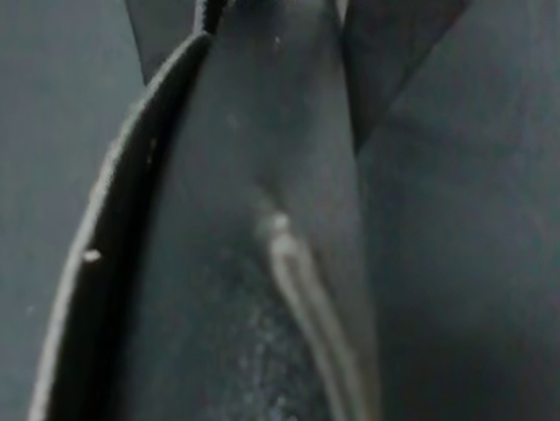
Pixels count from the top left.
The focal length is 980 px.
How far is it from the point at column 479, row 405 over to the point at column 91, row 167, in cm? 22 cm.
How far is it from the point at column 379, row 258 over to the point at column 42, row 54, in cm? 20 cm.
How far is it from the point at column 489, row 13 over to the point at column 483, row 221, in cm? 15 cm.
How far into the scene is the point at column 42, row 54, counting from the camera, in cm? 51 cm.
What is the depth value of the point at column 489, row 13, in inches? 24 in.
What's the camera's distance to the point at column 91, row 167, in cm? 48 cm.
